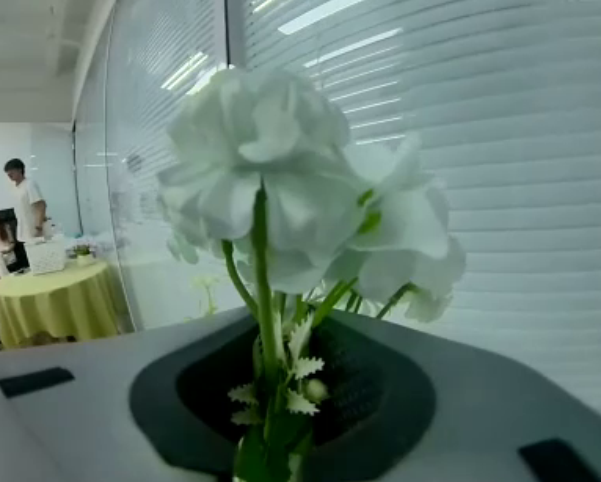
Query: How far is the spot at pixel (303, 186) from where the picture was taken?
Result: It's roughly 7.9 centimetres from the lens.
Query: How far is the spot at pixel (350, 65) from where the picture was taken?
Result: It's roughly 23.7 centimetres from the lens.
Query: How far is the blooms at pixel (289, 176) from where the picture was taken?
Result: It's roughly 7.8 centimetres from the lens.
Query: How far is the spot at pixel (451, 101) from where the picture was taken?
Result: It's roughly 18.9 centimetres from the lens.
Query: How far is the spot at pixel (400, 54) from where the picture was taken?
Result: It's roughly 20.0 centimetres from the lens.
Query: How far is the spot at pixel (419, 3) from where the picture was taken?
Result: It's roughly 16.6 centimetres from the lens.
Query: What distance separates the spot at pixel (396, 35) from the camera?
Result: Approximately 19.5 centimetres.
